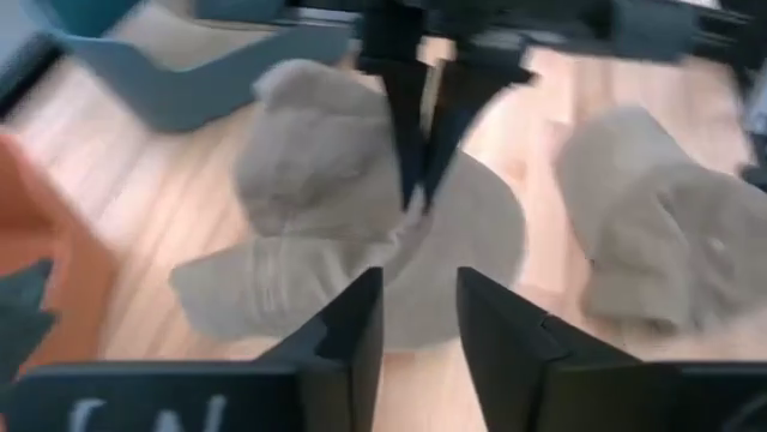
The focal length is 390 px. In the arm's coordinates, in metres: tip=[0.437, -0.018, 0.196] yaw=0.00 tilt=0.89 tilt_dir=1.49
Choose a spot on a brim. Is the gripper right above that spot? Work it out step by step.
Brim: pixel (461, 240)
Where the gripper would land: (376, 387)
Offset right in the image ≈ 0.040 m
Offset up in the image ≈ 0.062 m
Image right, in the arm's axes = (cos(yaw), sin(yaw)) = (cos(0.00), sin(0.00)) = (1.000, 0.000)
Image up, in the arm's axes = (-sin(yaw), cos(yaw)) = (0.000, 1.000)
Move = offset right × image right + offset up × image up = 0.040 × (1.000, 0.000) + 0.062 × (0.000, 1.000) = (0.040, 0.062) m
New position = tip + move = (0.437, -0.018) + (0.040, 0.062) = (0.477, 0.044) m
Length of the move = √(0.040² + 0.062²) = 0.074 m
Lined up (within 0.02 m)? 0.074 ≥ 0.02, so no
